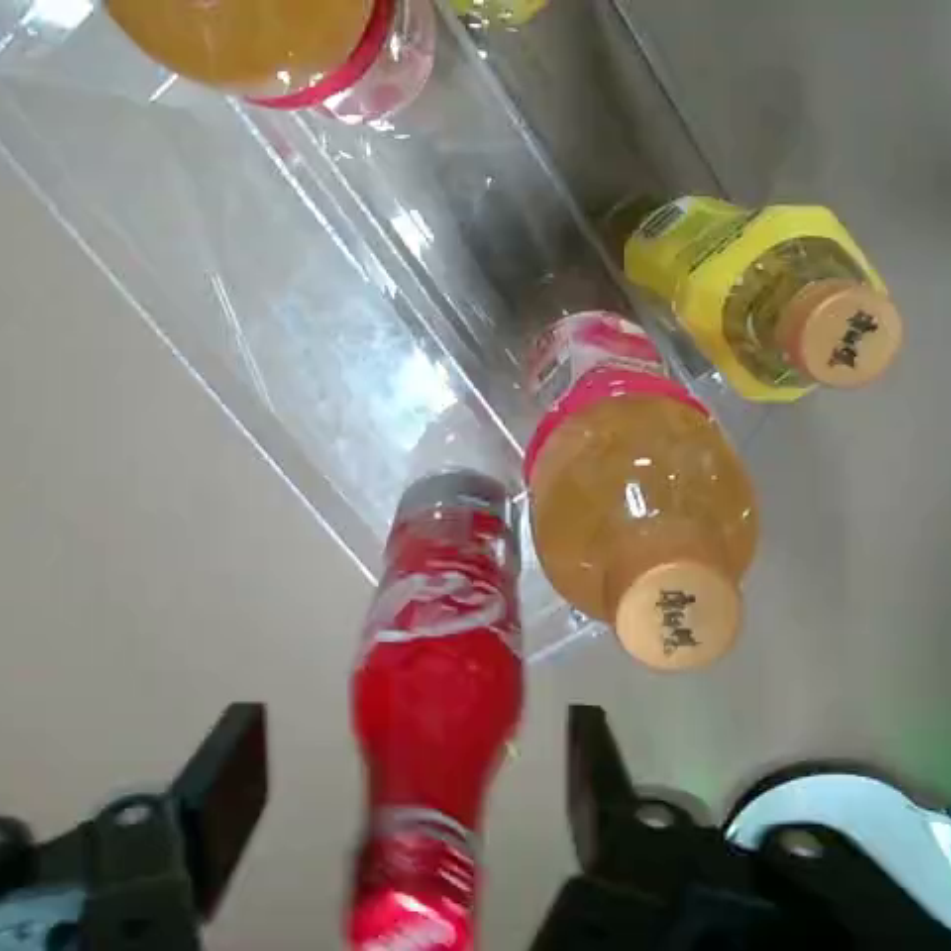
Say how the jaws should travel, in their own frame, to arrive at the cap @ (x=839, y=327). Roughly 0.115 meters to the right, 0.087 meters up and 0.077 meters forward.
